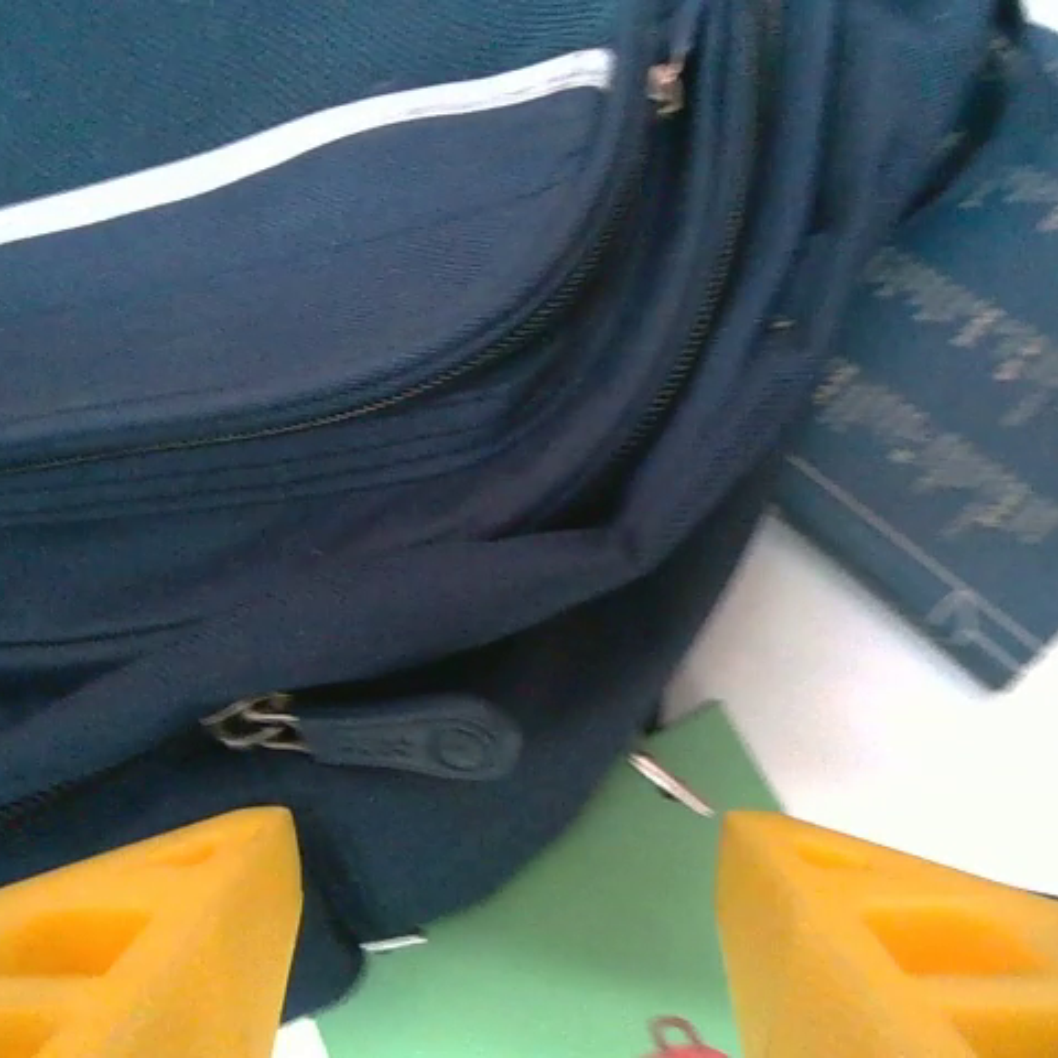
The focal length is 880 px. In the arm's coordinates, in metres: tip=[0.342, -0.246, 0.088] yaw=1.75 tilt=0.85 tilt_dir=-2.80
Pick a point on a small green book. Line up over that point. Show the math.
Small green book: pixel (587, 929)
Spot straight below the gripper: (570, 861)
Gap right in the image ~ 0.003 m
Gap up in the image ~ -0.012 m
Image right, in the arm's axes = (cos(yaw), sin(yaw)) = (cos(1.75), sin(1.75)) = (-0.178, 0.984)
Image up, in the arm's axes = (-sin(yaw), cos(yaw)) = (-0.984, -0.178)
Move = gap right * image right + gap up * image up = 0.003 * (-0.178, 0.984) + (-0.012) * (-0.984, -0.178) = (0.011, 0.005) m
New position = tip + move = (0.342, -0.246) + (0.011, 0.005) = (0.353, -0.241) m
Distance to move = sqrt(0.011**2 + 0.005**2) = 0.012 m
Lined up before the move (within 0.02 m)? 0.012 < 0.02, so yes
